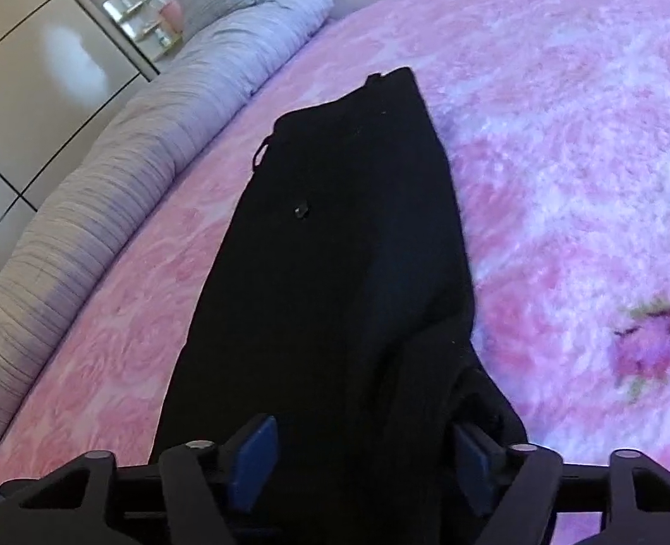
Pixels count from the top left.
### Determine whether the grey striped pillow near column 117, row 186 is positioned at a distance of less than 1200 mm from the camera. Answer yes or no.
Yes.

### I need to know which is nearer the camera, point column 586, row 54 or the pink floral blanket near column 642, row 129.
The closer one is the pink floral blanket near column 642, row 129.

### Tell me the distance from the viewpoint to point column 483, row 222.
254 mm, roughly.

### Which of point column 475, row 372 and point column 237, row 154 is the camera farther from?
Point column 237, row 154 is further away.

